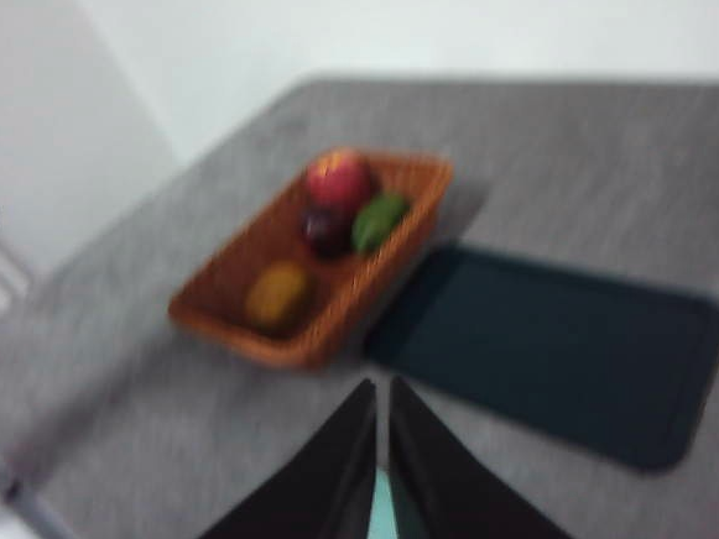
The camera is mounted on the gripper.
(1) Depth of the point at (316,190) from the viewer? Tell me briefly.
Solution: About 62.0 cm.
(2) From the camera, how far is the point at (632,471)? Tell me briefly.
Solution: The depth is 36.7 cm.
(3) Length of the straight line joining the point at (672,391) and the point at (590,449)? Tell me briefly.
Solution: Approximately 7.4 cm.
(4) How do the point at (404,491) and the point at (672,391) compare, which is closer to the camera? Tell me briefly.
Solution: The point at (404,491) is the nearer one.
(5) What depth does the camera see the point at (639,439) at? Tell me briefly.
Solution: I'd estimate 37.6 cm.
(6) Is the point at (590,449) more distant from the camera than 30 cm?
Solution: Yep
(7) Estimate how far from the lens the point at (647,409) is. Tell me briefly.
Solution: It's 38.8 cm away.
